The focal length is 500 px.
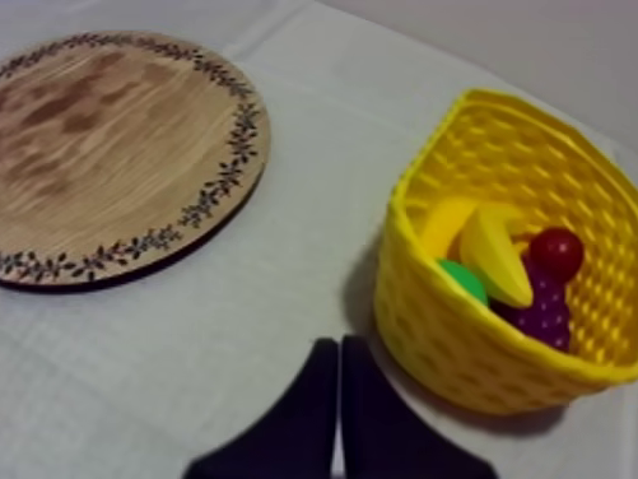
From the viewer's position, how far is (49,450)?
218mm

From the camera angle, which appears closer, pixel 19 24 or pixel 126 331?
pixel 126 331

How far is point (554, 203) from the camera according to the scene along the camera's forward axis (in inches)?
14.77

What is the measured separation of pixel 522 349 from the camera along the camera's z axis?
0.676 feet

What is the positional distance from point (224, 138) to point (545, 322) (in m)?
0.269

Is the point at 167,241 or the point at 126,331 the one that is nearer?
the point at 126,331

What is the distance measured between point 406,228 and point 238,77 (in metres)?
0.266

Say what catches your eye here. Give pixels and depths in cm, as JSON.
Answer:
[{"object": "yellow basket", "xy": [452, 339], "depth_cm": 23.2}, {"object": "banana", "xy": [493, 259], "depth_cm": 29.1}]

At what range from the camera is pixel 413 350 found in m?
0.265

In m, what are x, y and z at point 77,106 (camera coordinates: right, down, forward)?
(-0.209, -0.113, 0.378)

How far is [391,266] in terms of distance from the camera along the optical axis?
0.250m

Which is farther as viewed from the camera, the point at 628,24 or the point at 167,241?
the point at 628,24

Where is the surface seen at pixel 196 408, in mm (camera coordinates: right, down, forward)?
(-68, 92, 254)

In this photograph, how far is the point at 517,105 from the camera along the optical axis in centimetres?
33.7

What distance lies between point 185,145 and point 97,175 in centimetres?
7.2

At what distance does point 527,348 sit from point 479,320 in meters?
0.027

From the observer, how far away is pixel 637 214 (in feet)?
1.046

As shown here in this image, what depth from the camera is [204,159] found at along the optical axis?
35.9 centimetres
